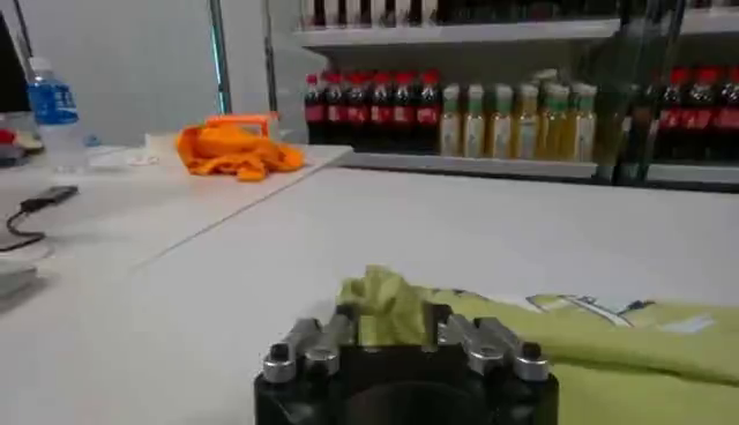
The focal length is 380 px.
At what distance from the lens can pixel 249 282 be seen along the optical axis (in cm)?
32.5

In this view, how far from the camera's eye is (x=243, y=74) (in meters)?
1.862

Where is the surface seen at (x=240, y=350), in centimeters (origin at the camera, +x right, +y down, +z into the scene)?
(-8.3, 8.5, 24.2)

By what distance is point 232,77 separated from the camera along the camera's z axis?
1885mm

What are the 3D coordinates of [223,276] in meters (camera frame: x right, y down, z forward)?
(-0.129, 0.052, 0.333)

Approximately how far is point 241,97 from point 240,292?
71.19 inches

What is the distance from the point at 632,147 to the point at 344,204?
2.659ft

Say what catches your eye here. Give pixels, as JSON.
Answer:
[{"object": "T-shirt", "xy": [543, 334]}]

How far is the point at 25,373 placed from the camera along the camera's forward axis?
22.2 centimetres

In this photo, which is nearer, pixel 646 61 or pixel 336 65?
pixel 646 61

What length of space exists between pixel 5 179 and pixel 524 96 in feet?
3.895

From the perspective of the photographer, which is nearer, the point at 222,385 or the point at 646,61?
the point at 222,385

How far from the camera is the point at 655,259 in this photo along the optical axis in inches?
14.39

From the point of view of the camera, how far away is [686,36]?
3.697ft

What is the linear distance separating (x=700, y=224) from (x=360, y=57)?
4.023ft

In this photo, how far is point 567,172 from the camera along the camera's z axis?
1062mm

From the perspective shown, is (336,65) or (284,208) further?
(336,65)

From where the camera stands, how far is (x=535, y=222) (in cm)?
45.9
